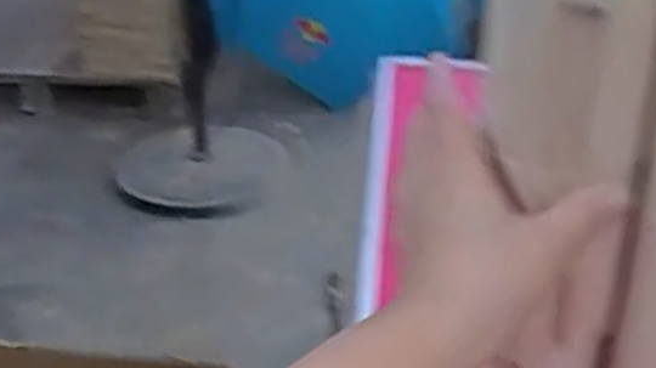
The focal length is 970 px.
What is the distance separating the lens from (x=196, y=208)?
6.986 ft

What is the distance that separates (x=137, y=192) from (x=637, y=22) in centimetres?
181.1

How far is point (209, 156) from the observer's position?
94.78 inches

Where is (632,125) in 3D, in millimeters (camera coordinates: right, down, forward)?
(141, -27, 448)

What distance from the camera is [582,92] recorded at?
43.5 cm

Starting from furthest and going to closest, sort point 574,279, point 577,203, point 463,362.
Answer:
point 574,279 → point 577,203 → point 463,362

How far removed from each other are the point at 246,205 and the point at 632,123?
183.4cm

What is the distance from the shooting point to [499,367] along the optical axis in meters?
0.52

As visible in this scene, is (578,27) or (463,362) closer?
(463,362)

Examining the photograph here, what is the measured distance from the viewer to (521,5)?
0.43 meters

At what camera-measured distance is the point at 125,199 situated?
2.18 metres

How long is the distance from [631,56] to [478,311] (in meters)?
0.15

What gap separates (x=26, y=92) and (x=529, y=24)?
237.7 centimetres

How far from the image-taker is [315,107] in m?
2.82

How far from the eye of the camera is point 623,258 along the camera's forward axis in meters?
0.48

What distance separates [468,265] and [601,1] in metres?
0.14

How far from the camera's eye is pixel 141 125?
9.015ft

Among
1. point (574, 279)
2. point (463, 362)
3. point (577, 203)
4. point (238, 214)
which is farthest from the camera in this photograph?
point (238, 214)

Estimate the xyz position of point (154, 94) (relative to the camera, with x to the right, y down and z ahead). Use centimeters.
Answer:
(-48.7, -25.4, 272.9)

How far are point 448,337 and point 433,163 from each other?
0.10 meters

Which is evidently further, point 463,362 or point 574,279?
point 574,279

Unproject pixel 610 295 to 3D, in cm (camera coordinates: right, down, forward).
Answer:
(14.2, 5.6, 49.2)

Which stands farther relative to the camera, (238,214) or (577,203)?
(238,214)
